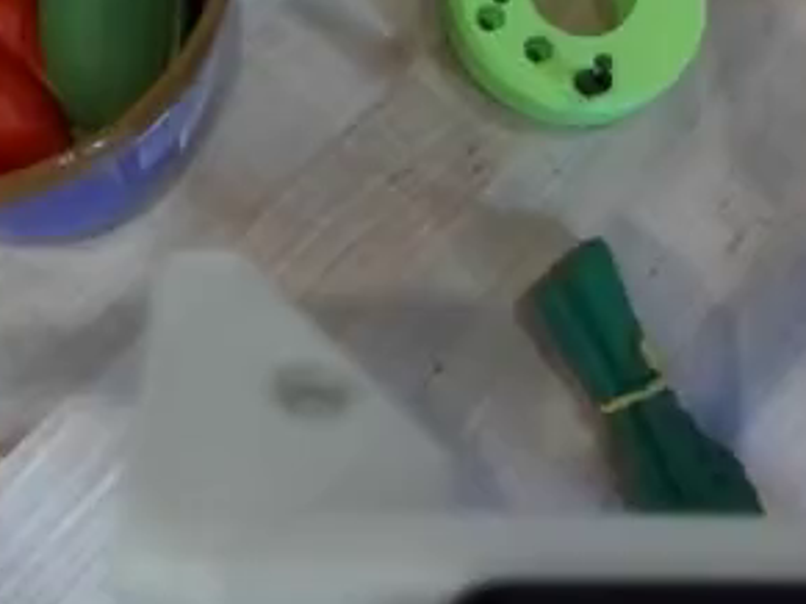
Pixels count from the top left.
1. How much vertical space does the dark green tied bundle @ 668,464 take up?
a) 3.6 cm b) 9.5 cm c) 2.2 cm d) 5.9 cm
c
